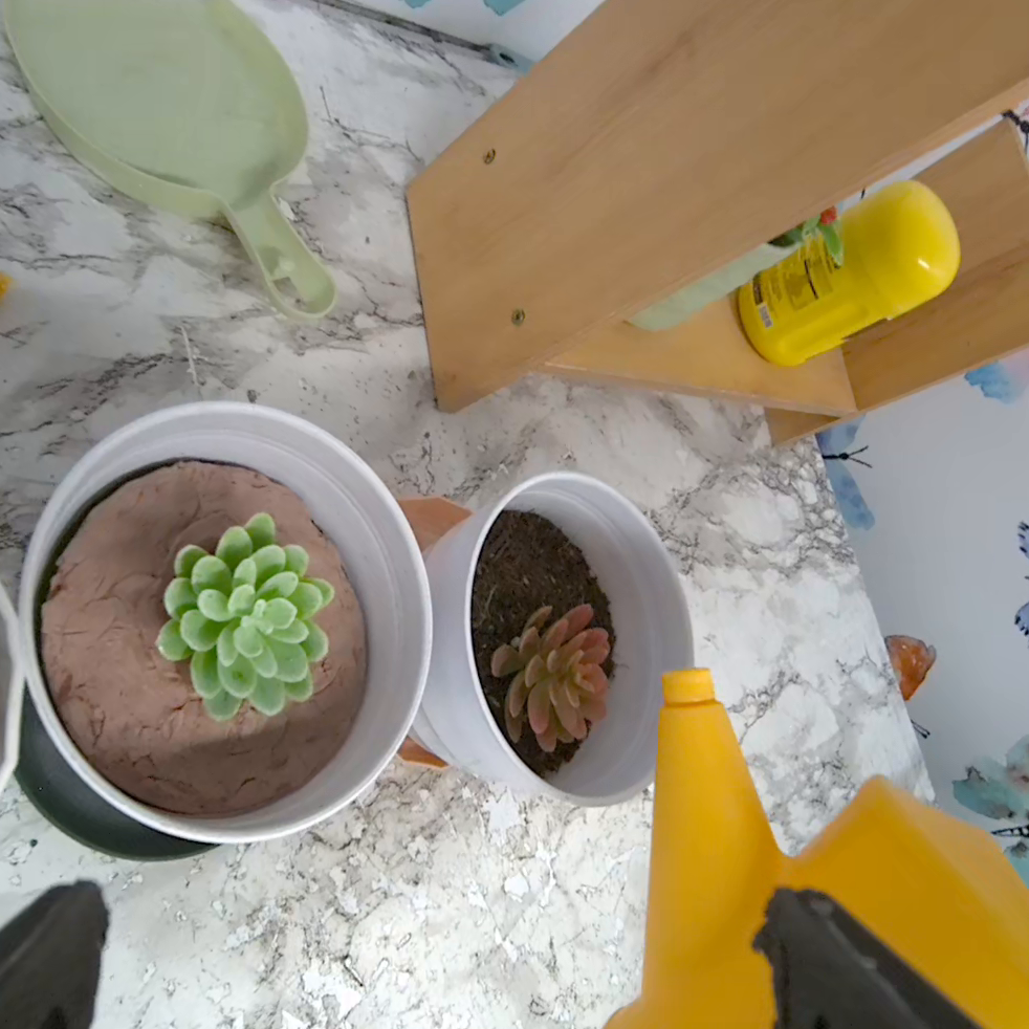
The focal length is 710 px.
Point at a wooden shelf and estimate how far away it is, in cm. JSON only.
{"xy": [724, 123], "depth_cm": 31.3}
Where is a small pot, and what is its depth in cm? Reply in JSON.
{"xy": [647, 578], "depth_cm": 34.3}
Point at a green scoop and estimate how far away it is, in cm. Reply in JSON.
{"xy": [171, 102], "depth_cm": 38.3}
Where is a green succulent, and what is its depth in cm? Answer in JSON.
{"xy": [244, 615], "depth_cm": 22.6}
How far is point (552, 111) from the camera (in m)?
0.382
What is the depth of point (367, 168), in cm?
46.0
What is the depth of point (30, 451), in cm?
30.7
